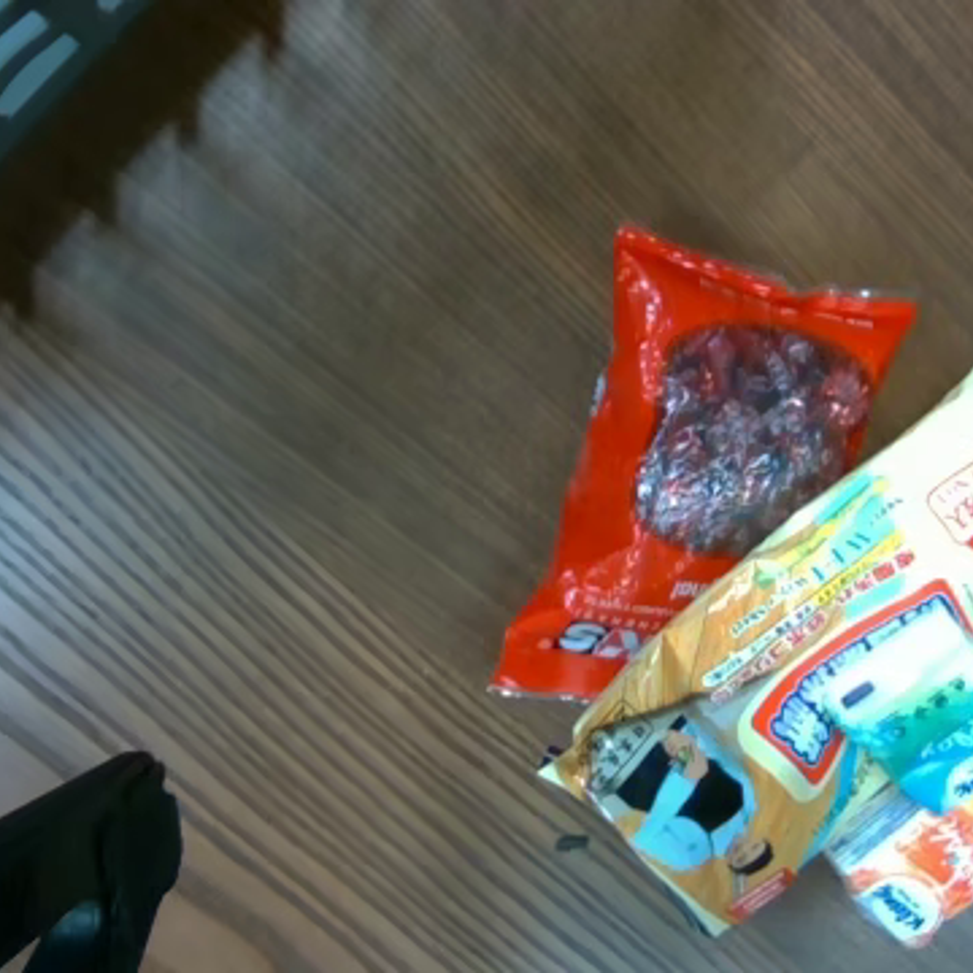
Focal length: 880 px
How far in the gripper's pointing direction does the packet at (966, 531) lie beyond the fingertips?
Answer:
17.7 centimeters more.
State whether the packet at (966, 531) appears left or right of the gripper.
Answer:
Hmm, right.
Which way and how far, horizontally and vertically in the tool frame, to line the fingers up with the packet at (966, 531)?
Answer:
Move 11.3 centimeters to the right and 6.4 centimeters down.
